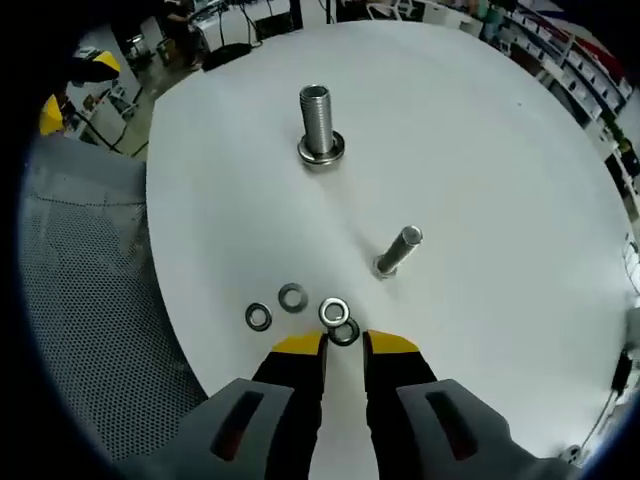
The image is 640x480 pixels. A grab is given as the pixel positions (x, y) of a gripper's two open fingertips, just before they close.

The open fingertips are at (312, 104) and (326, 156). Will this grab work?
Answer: Yes

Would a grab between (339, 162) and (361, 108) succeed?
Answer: No

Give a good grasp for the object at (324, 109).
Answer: [[286, 134], [347, 118]]

